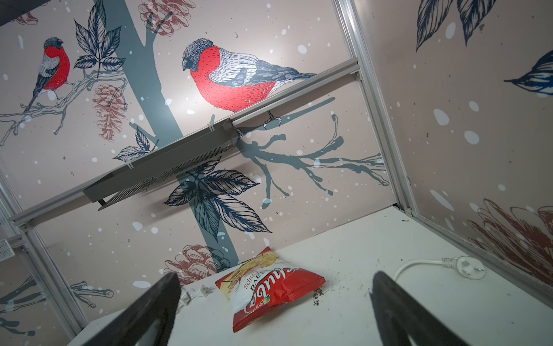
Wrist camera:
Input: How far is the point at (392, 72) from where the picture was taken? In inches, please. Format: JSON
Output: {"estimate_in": 17.7}
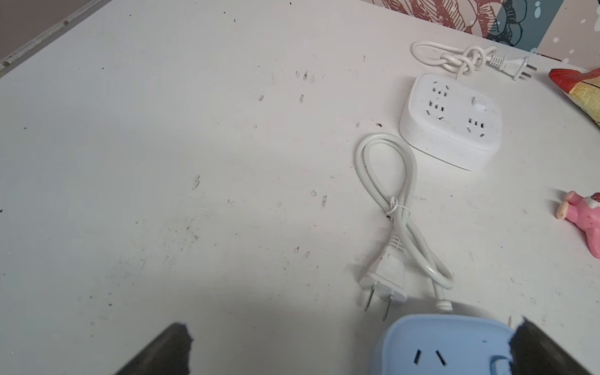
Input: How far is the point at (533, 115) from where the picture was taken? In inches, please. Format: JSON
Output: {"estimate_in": 14.6}
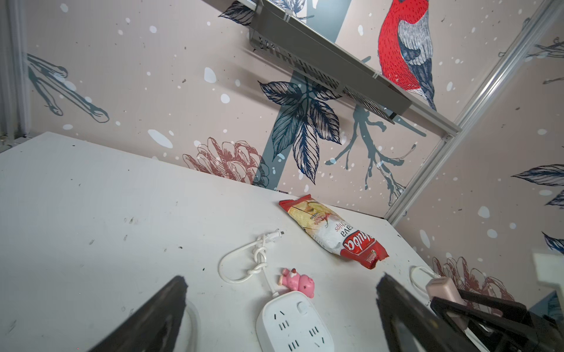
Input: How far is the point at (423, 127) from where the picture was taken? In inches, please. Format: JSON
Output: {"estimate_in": 28.6}
